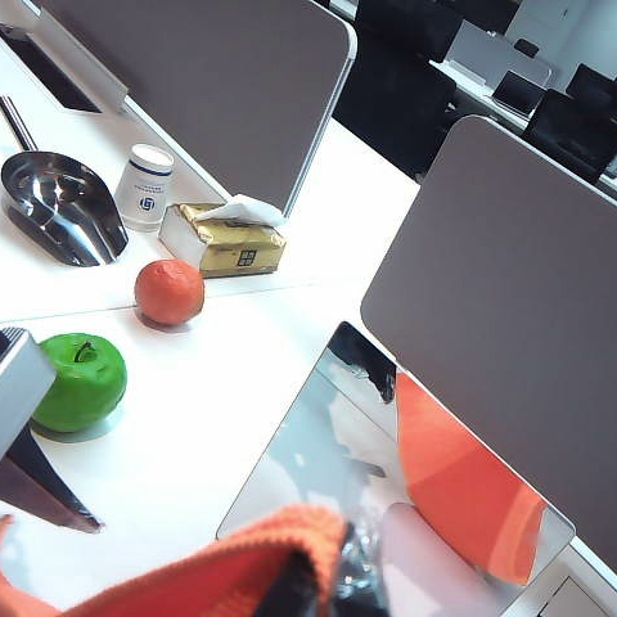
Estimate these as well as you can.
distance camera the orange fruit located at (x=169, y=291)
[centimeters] 62.6 cm
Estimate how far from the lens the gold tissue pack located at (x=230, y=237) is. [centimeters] 77.2 cm
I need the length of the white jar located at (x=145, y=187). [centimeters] 11.3 cm
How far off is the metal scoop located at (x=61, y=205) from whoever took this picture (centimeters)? 71.0 cm
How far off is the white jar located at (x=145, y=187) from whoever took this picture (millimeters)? 774 mm
